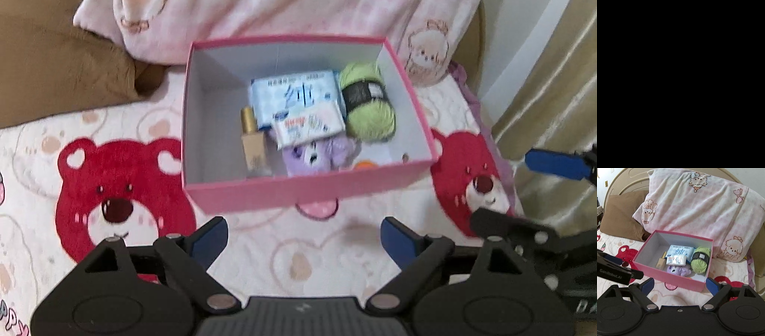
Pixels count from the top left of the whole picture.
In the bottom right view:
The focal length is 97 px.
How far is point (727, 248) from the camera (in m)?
0.415
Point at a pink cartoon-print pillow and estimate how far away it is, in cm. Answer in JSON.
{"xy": [700, 210], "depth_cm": 38.9}
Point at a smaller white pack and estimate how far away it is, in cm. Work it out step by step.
Location: (676, 260)
Edge pixels: (666, 259), (686, 260)
Size in pixels = √((686 - 666)² + (260 - 259)²) = 20 px
Actual size ≈ 8.3 cm
Distance from the camera = focal length · actual size / size in pixels = 97 · 8.3 / 20 = 40.3 cm
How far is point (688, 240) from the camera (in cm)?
44.4
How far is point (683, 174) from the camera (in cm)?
32.6
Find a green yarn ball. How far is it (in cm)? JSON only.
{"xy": [700, 260], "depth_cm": 37.6}
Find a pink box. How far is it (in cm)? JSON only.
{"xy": [668, 276], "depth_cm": 33.2}
